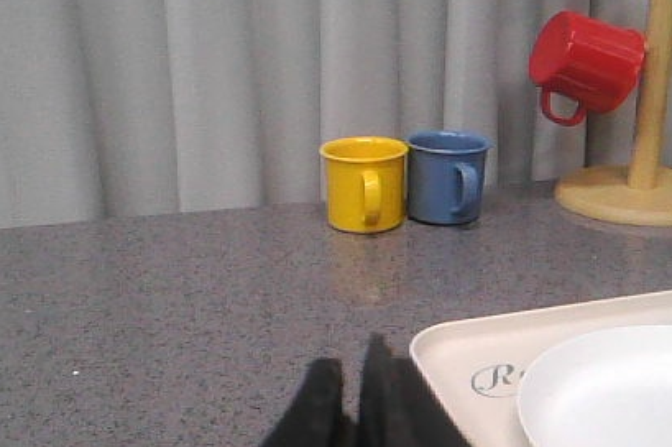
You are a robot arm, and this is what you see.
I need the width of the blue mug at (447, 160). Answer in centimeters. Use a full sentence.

A grasp on the blue mug at (447, 160) requires a jaw opening of about 6.7cm.

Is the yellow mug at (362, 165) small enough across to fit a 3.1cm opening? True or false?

false

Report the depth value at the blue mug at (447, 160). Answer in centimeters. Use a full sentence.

The z-distance from the camera to the blue mug at (447, 160) is 68.5cm.

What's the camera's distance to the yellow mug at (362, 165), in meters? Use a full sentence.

The z-distance from the camera to the yellow mug at (362, 165) is 0.665m.

